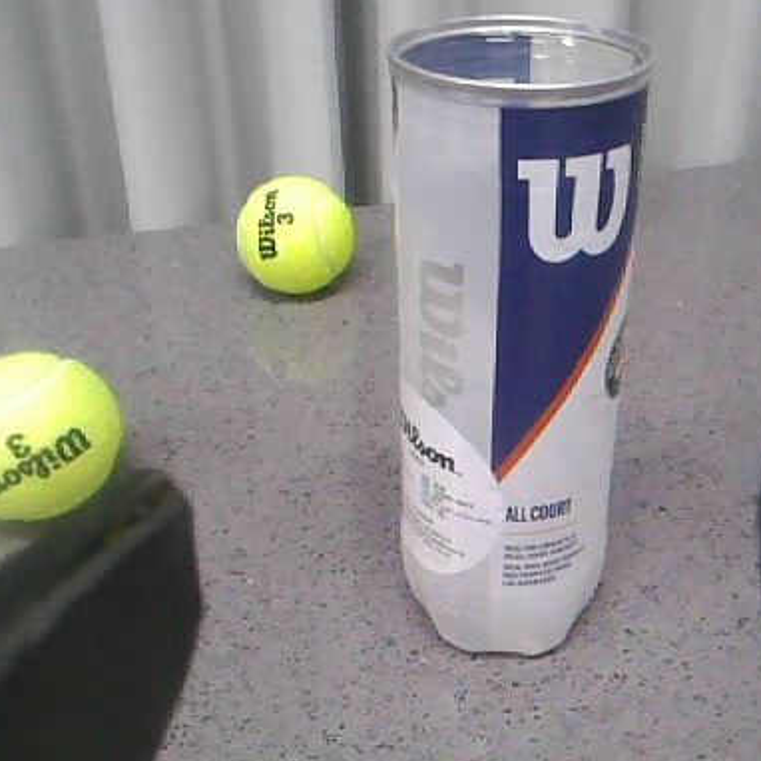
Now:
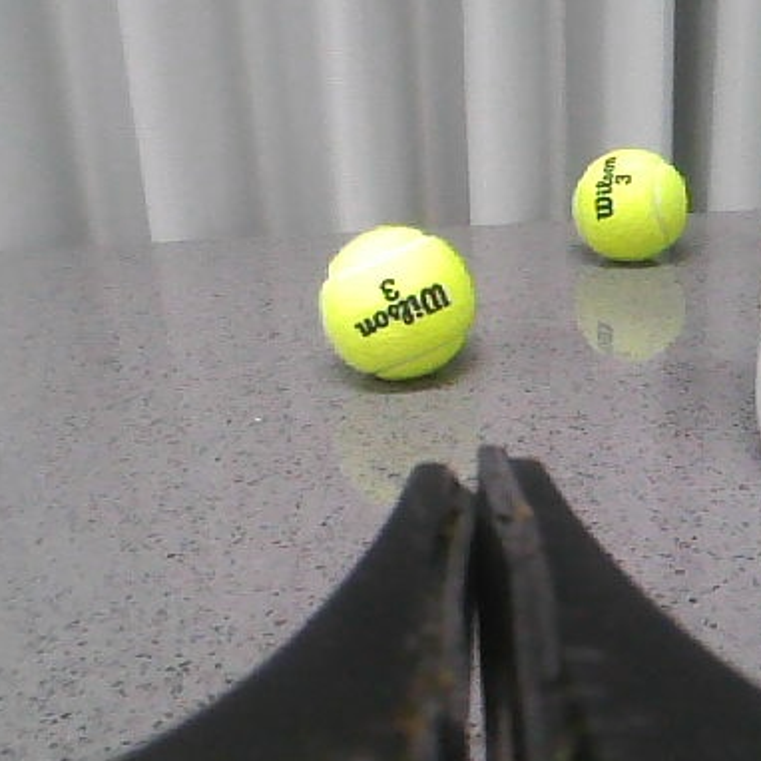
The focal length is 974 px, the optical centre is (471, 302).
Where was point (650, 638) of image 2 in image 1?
on the gripper
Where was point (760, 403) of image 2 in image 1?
[404, 554]
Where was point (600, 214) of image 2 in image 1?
[264, 254]
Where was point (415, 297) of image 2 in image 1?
[49, 449]
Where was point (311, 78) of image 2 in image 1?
out of view
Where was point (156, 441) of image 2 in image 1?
out of view
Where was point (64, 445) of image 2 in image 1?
out of view
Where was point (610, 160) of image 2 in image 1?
[272, 196]
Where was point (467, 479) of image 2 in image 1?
hidden
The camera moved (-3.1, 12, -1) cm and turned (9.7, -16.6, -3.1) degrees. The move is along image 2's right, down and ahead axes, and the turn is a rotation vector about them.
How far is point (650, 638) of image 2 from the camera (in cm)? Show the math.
Match in image 1: it moves with the camera, so can't triangulate
Depth ≈ 7.8 cm
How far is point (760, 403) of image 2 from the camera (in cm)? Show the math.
Match in image 1: (404, 554)
Lens distortion: small
With the camera's turn undone = (404, 554) rotated by (-9.7, 16.6, 3.1) degrees = (675, 752)
Shift in y = 752 − 403 = 349 px
Pixels from centre = 752 − 302 = 450 px
Depth = (focal length × move down − pixels from centre × move ahead) ÷ shift = (974 × 12 − 450 × (-1)) ÷ 349 = (11688 − (-450)) ÷ 349 = 12138 ÷ 349 = 34.8 cm
